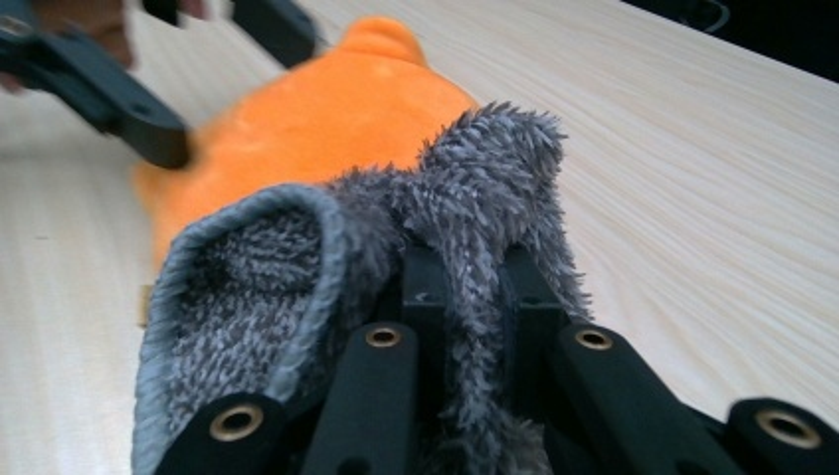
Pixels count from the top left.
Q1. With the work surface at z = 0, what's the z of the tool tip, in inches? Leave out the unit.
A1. 3.2

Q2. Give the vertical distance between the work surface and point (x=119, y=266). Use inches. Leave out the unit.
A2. 0.0

